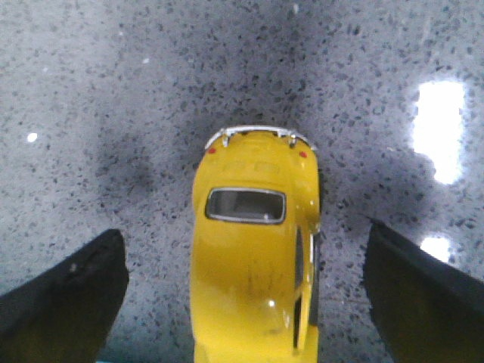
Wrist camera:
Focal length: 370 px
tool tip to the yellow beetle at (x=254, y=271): 0.9 centimeters
